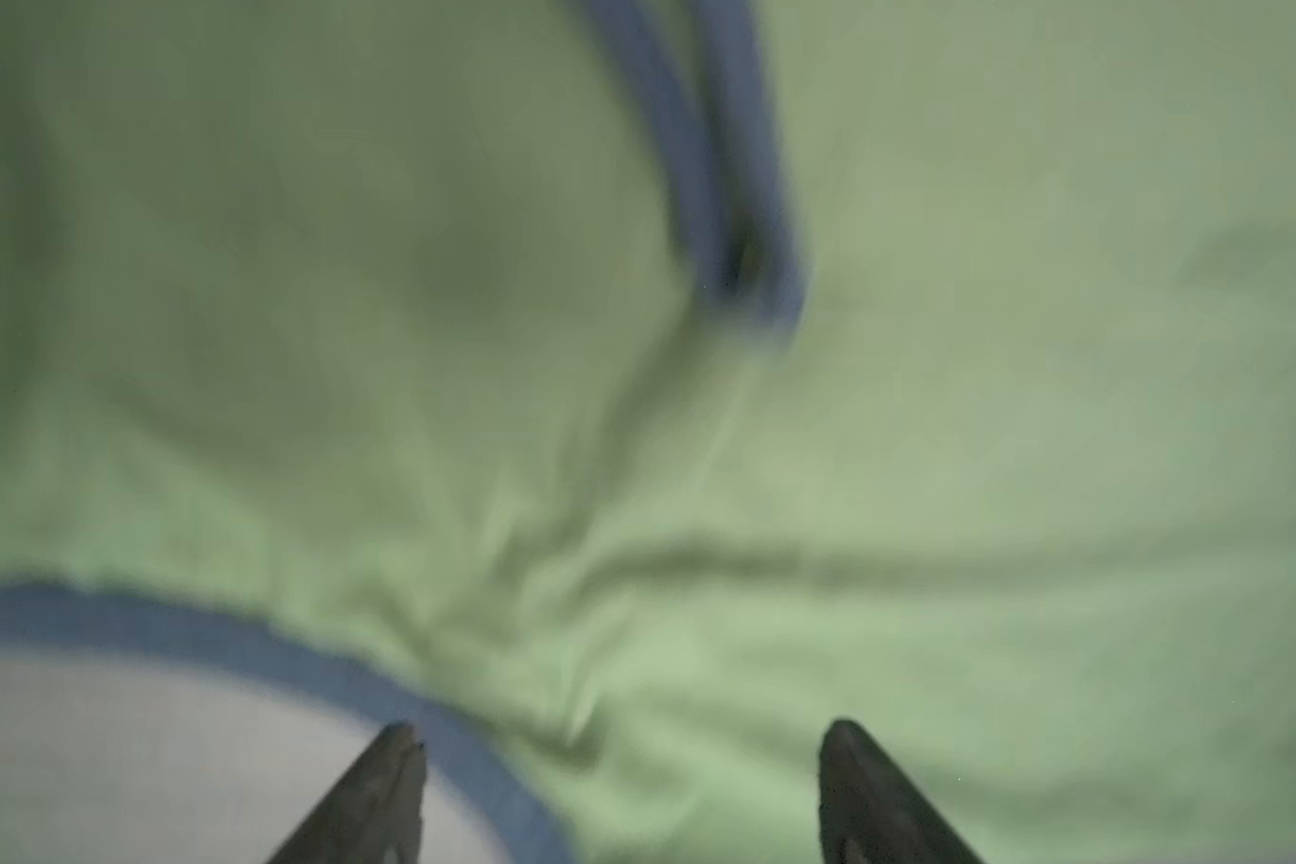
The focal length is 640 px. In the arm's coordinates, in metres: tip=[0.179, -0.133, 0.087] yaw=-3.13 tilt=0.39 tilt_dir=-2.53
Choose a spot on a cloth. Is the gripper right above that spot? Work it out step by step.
Cloth: pixel (184, 280)
Going straight down, the gripper lands at: (496, 541)
Offset right in the picture ~ -0.062 m
Offset up in the picture ~ 0.065 m
Picture right, in the arm's axes = (cos(yaw), sin(yaw)) = (cos(-3.13), sin(-3.13)) = (-1.000, -0.012)
Picture up, in the arm's axes = (-sin(yaw), cos(yaw)) = (0.012, -1.000)
Move = offset right * picture right + offset up * picture up = -0.062 * (-1.000, -0.012) + 0.065 * (0.012, -1.000) = (0.063, -0.064) m
Target = tip + move = (0.179, -0.133) + (0.063, -0.064) = (0.242, -0.197) m
Length of the move = sqrt(0.063**2 + (-0.064)**2) = 0.090 m
Lined up (within 0.02 m)? 0.090 >= 0.02, so no
